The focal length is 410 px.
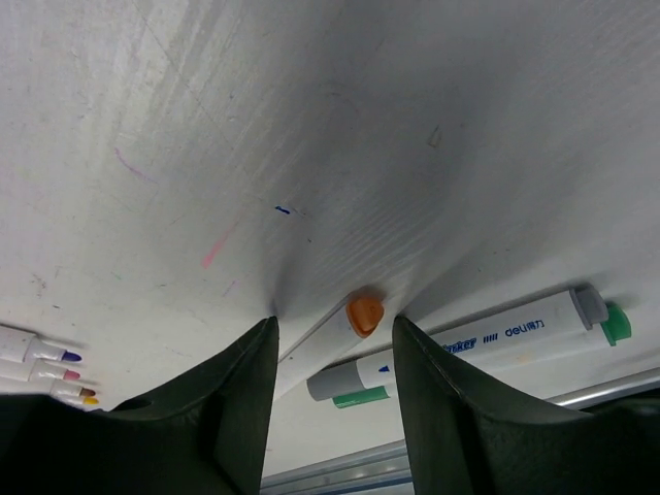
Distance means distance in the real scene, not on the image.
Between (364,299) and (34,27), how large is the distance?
4.23 inches

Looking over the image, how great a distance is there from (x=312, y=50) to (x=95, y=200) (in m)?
0.077

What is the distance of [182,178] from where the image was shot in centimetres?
10.6

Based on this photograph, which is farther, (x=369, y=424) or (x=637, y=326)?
(x=369, y=424)

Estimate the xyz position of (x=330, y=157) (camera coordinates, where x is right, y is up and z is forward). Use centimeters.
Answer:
(-0.2, 2.3, 9.7)

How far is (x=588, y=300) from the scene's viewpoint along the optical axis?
0.119 m

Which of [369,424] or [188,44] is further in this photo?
[369,424]

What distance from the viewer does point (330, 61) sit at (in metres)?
0.080

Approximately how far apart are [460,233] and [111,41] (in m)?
0.093

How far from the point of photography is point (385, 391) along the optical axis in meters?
0.169

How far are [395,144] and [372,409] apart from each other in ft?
0.518

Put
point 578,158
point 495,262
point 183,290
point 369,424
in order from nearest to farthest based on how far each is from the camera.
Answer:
point 578,158
point 495,262
point 183,290
point 369,424

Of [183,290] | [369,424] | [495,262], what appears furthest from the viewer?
[369,424]

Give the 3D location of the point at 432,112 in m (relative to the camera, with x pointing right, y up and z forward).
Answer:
(0.020, 0.030, 0.086)

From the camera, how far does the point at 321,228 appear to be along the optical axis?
11.5 centimetres

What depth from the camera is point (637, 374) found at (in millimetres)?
160

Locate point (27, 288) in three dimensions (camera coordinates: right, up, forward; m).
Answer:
(-0.118, -0.013, 0.152)

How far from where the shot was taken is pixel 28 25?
0.080 meters

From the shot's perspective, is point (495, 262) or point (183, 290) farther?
point (183, 290)

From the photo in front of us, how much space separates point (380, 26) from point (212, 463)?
8.8 cm

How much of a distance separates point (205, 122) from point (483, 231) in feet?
0.249

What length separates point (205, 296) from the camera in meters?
0.145

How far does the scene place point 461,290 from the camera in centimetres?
13.0
